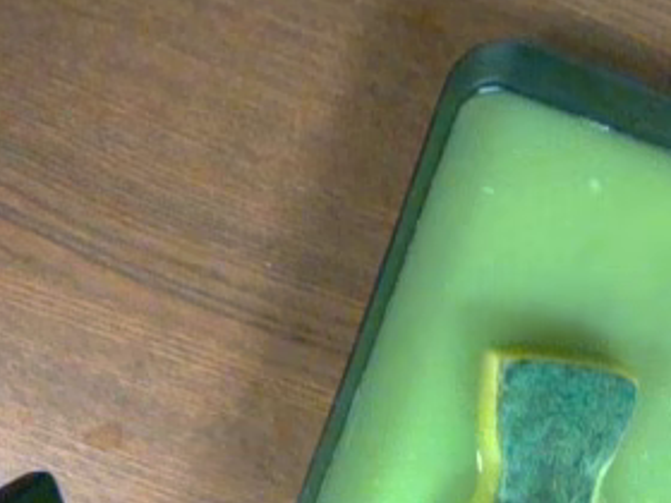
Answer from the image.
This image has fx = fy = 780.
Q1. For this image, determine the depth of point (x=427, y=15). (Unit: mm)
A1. 318 mm

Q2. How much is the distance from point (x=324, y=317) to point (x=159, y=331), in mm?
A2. 63 mm

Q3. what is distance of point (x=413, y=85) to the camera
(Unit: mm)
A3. 315 mm

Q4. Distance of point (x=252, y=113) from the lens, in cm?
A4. 31.8 cm

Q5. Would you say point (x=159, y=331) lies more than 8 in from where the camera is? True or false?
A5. true

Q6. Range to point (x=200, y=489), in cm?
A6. 30.4 cm

